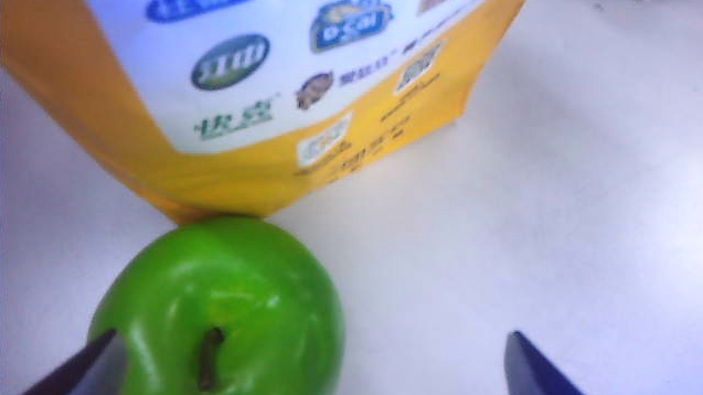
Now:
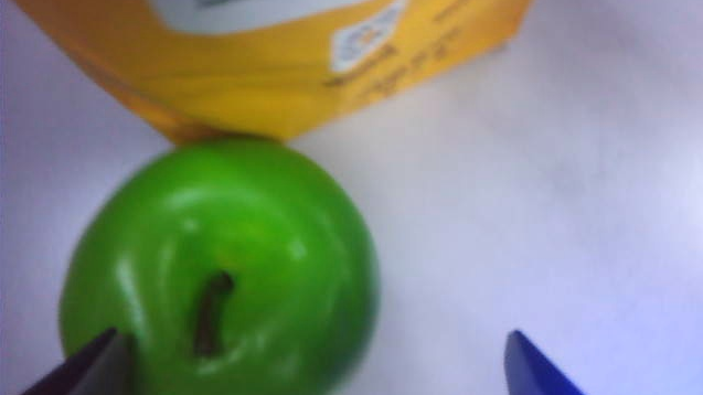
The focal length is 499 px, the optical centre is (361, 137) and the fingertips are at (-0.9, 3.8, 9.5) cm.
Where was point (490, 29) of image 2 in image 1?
[441, 110]
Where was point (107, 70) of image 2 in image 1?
[133, 177]
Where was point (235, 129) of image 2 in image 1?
[225, 209]
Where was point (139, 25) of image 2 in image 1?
[157, 151]
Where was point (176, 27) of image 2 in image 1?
[185, 151]
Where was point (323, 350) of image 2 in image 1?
[299, 382]
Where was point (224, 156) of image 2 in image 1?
[218, 233]
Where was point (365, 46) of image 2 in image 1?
[323, 147]
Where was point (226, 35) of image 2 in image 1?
[220, 152]
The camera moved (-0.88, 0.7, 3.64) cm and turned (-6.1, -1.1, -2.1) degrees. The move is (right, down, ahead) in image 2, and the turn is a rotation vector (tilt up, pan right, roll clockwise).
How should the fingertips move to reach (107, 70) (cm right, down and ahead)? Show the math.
Match in image 1: (133, 177)
Lens distortion: small
Without the rotation = (133, 177) rotated by (6.1, 1.1, 2.1) degrees = (145, 116)
Shift in y = 116 - 70 = 46 px
Pixels from centre = 116 - 137 = -21 px
Depth = (focal length × move down - pixels from centre × move ahead) / shift = (499 × 0.7 - (-21) × 3.64) / 46 = (349.3 - (-76.44)) / 46 = 425.74 / 46 = 9.3 cm
Right of the camera = (x - centre x) × depth / focal length = (107 - 361) × 9.3 / 499 = -4.7 cm
Down from the camera = (y - centre y) × depth / focal length = (70 - 137) × 9.3 / 499 = -1.2 cm
From the fingertips = (right, down, depth) - fingertips = (-4.7, -1.2, 9.3) - (-0.9, 3.8, 9.5) = (-3.8, -5.0, -0.2) cm
Between the fingers? no
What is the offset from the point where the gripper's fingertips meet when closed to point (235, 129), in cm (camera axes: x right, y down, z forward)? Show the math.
Match in image 1: (225, 209)
Lens distortion: small
Without the rotation = (225, 209) rotated by (6.1, 1.1, 2.1) degrees = (235, 150)
Shift in y = 150 - 129 = 21 px
Pixels from centre = 150 - 137 = 13 px
Depth = (focal length × move down - pixels from centre × move ahead) / shift = (499 × 0.7 - 13 × 3.64) / 21 = (349.3 - 47.32) / 21 = 301.98 / 21 = 14.4 cm
Right of the camera = (x - centre x) × depth / focal length = (235 - 361) × 14.4 / 499 = -3.6 cm
Down from the camera = (y - centre y) × depth / focal length = (129 - 137) × 14.4 / 499 = -0.2 cm
From the fingertips = (right, down, depth) - fingertips = (-3.6, -0.2, 14.4) - (-0.9, 3.8, 9.5) = (-2.7, -4.0, 4.9) cm
Between the fingers? no
